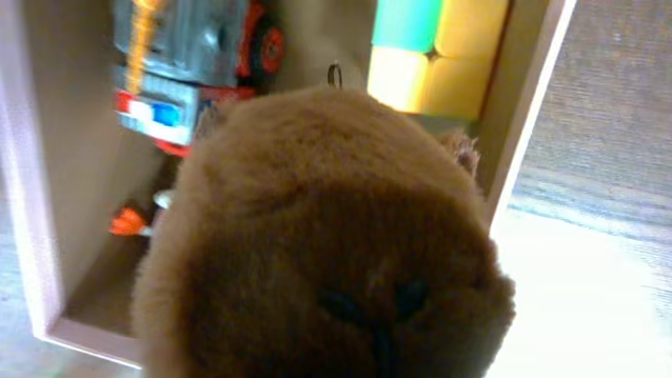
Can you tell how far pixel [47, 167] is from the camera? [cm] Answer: Around 14.4 cm.
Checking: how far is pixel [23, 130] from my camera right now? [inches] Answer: It's roughly 5.2 in from the lens.
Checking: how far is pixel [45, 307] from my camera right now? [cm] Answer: Depth: 15.1 cm.
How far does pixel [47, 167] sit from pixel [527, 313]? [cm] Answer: Approximately 27.4 cm.
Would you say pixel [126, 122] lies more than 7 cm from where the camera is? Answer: Yep
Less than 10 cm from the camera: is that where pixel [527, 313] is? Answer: Nope
